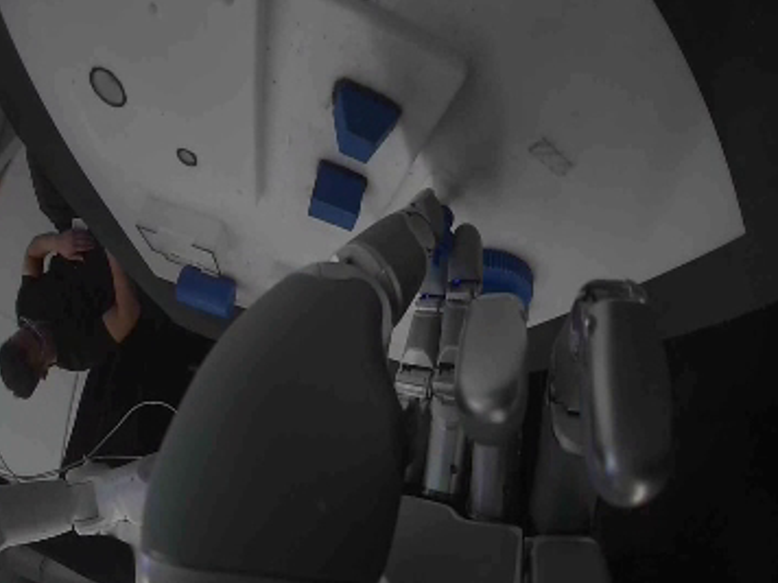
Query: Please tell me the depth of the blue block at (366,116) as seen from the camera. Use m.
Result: 0.089
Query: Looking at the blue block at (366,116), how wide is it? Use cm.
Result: 1.8
